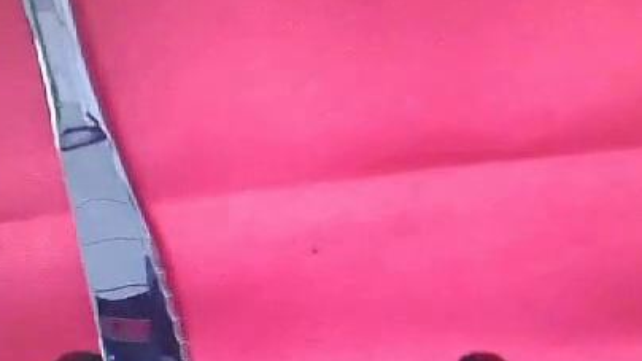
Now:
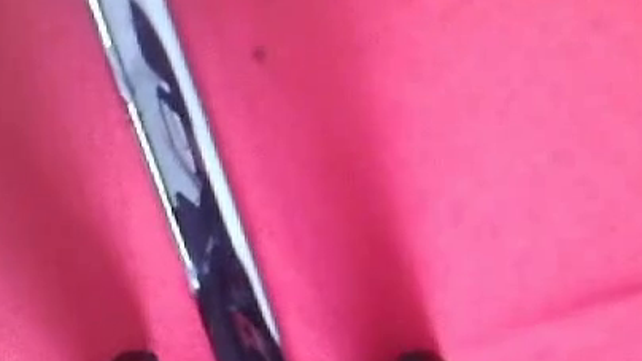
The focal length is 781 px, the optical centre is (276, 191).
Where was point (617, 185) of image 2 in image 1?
[542, 45]
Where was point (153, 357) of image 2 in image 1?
on the gripper
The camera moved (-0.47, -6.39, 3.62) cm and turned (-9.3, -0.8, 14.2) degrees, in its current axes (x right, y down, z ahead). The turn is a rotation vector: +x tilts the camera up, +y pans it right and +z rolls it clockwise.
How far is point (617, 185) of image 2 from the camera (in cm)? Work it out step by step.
Same point in image 1: (542, 45)
Lens distortion: small
With the camera's turn undone = (542, 45) rotated by (9.3, 0.8, -14.2) degrees = (506, -159)
Shift in y = -159 − 185 = -344 px
Pixels from centre = -159 − 191 = -350 px
Depth = (focal length × move down − pixels from centre × move ahead) / shift = (781 × (-6.39) − (-350) × 3.62) / (-344) = (-4990.59 − (-1267)) / (-344) = -3723.59 / (-344) = 10.8 cm
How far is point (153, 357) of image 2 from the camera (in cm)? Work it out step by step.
Same point in image 1: it moves with the camera, so can't triangulate
Estimated depth ≈ 11.4 cm
